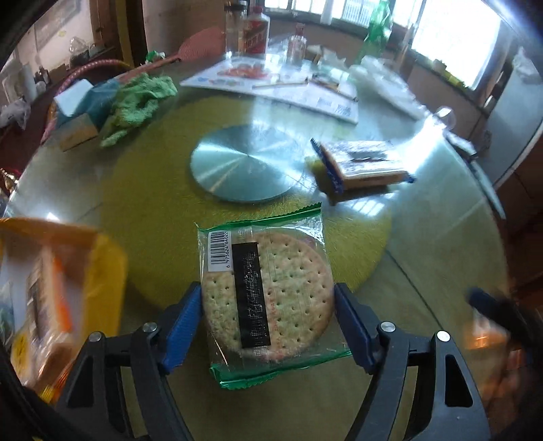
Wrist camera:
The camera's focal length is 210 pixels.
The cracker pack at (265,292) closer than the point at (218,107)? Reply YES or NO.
YES

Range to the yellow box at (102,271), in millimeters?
97 mm

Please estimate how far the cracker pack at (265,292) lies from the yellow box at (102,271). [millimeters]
102 mm

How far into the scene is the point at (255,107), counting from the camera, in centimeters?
25.9 cm

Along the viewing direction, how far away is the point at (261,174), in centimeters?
19.7 cm

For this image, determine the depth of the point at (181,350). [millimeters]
72 mm

